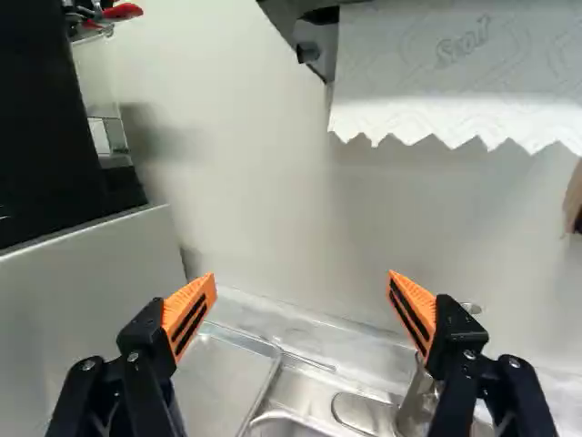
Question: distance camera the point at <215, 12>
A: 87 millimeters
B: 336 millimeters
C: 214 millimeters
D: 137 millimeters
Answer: B: 336 millimeters

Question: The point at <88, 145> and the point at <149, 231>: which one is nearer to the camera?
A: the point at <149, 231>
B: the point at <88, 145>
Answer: B: the point at <88, 145>

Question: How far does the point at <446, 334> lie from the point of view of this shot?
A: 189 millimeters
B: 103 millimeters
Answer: B: 103 millimeters

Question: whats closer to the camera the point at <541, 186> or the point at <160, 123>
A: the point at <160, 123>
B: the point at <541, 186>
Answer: B: the point at <541, 186>

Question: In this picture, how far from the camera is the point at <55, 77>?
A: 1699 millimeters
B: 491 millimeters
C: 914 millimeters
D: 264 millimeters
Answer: D: 264 millimeters

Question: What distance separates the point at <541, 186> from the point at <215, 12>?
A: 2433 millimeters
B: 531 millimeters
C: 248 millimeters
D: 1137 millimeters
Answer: B: 531 millimeters

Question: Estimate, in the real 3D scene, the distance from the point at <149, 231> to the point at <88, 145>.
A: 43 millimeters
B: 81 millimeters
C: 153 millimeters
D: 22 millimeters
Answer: C: 153 millimeters

